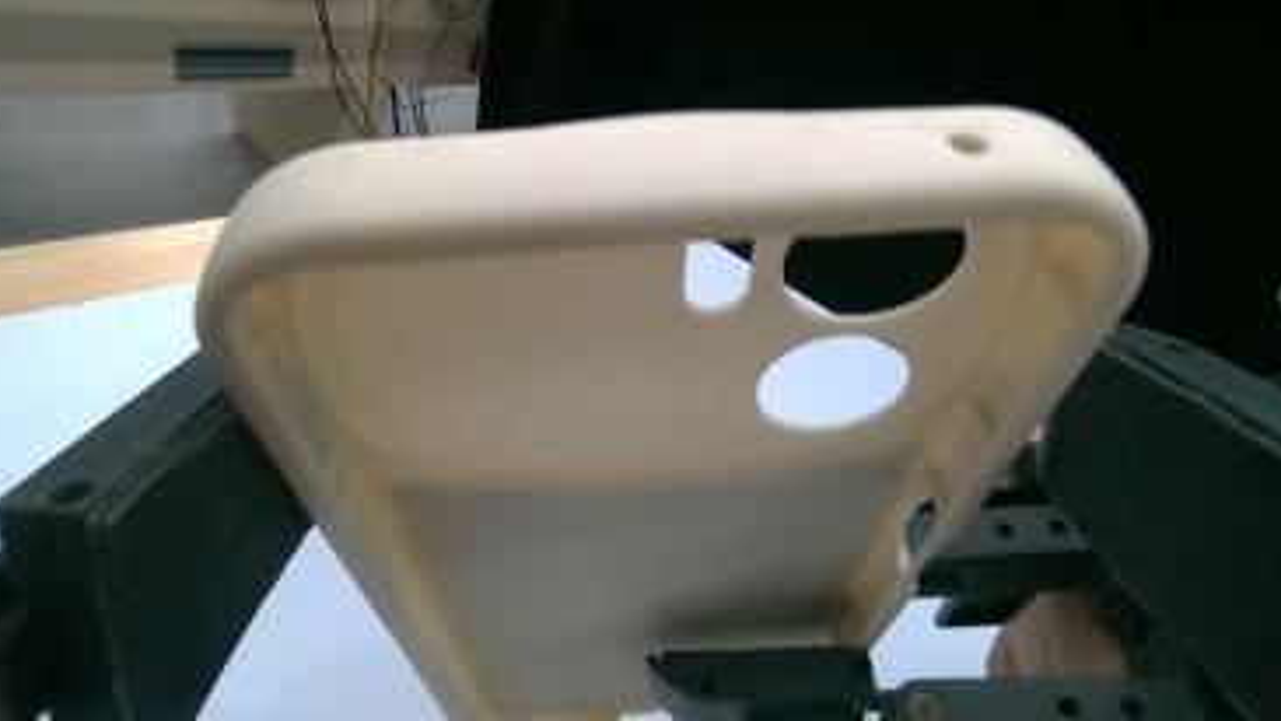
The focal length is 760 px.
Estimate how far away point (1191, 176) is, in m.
0.878
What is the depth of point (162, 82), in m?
1.335
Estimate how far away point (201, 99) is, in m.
2.145
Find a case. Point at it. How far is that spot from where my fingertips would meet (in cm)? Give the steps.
Where the fingertips would meet: at (668, 350), depth ~ 11.4 cm
Case: at (631, 460), depth ~ 9.7 cm
Forward = object depth - fingertip depth = 9.7 - 11.4 = -1.7 cm
Right of the fingertips ~ -0.6 cm
Down from the fingertips ~ 1.3 cm
Straight-line distance = sqrt(forward**2 + right**2 + down**2) = sqrt((-1.7)**2 + (-0.6)**2 + 1.3**2) = 2.2 cm
